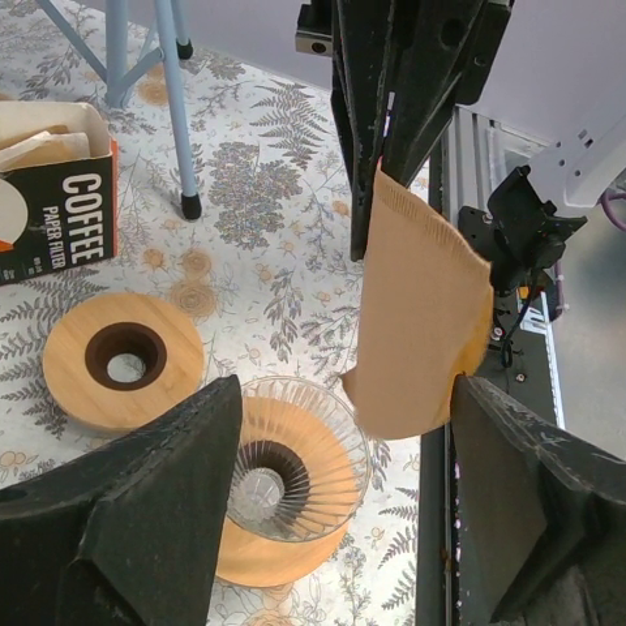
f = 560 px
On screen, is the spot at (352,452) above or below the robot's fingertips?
below
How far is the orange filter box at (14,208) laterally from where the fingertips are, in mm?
left 247
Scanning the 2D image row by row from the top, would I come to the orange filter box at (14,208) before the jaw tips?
yes
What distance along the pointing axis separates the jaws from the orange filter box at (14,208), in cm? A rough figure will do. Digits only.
24
